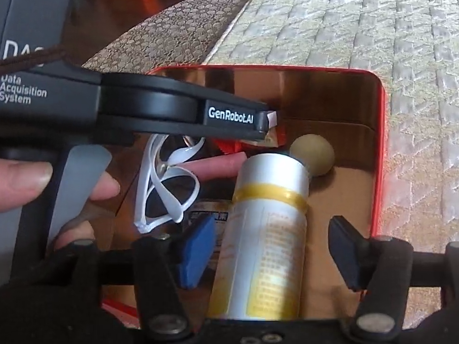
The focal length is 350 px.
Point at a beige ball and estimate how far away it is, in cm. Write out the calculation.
Location: (310, 149)
Edges: (298, 137), (330, 169)
Size in the image = sqrt((330 - 298)^2 + (169 - 137)^2) = 45 px
Physical size ≈ 3.0 cm
Depth = focal length * physical size / size in the image = 350 * 3.0 / 45 = 23.3 cm
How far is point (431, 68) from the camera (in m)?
0.314
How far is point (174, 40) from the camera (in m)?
0.431
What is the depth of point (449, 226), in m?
0.208
